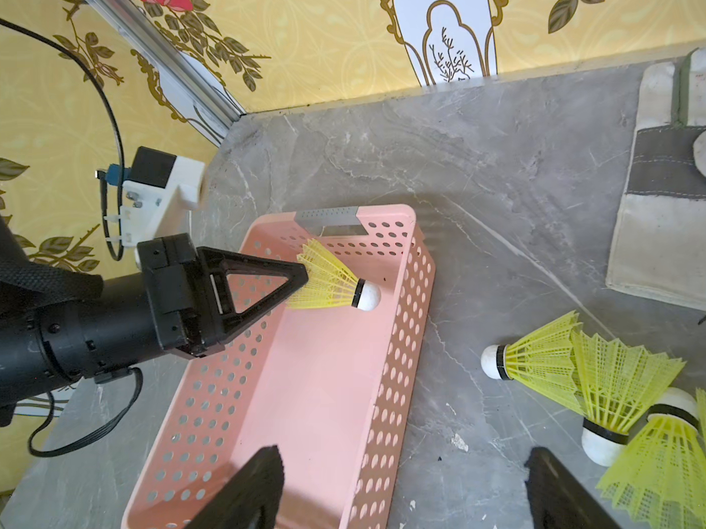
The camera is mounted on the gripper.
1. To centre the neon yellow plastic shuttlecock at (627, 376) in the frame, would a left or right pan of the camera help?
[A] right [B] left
A
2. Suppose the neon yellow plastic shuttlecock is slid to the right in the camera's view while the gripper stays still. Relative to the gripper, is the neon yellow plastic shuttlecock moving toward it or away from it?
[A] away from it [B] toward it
A
